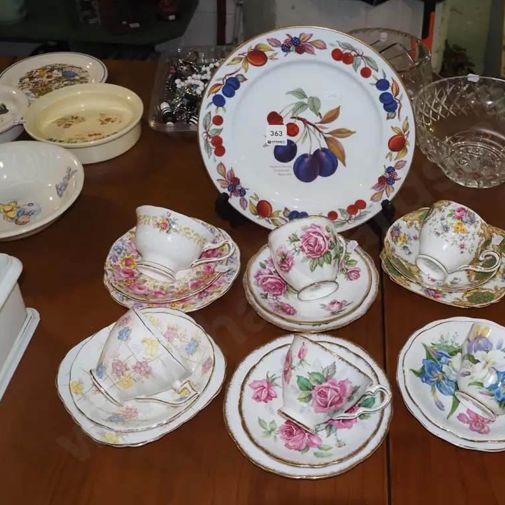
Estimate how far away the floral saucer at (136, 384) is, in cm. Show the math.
Endpoints: (69, 371), (214, 370)
Real size ≈ 14.6 cm
Size in the image = sqrt((214 - 69)^2 + (371 - 370)^2) = 145 px
Focal length ≈ 620 px
Depth = focal length * real size / size in the image = 620 * 14.6 / 145 = 62.4 cm
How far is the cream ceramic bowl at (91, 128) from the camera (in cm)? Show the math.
Endpoints: (24, 125), (141, 125)
Real size ≈ 16.9 cm
Size in the image = 141 - 24 = 117 px
Depth = focal length * real size / size in the image = 620 * 16.9 / 117 = 89.6 cm
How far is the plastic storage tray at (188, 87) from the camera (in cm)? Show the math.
Endpoints: (200, 47), (162, 132)
Real size ≈ 14.4 cm
Size in the image = sqrt((200 - 162)^2 + (132 - 47)^2) = 93 px
Depth = focal length * real size / size in the image = 620 * 14.4 / 93 = 96.0 cm
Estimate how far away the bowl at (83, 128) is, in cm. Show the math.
Endpoints: (24, 124), (141, 123)
Real size ≈ 16.8 cm
Size in the image = sqrt((141 - 24)^2 + (124 - 123)^2) = 117 px
Depth = focal length * real size / size in the image = 620 * 16.8 / 117 = 89.0 cm
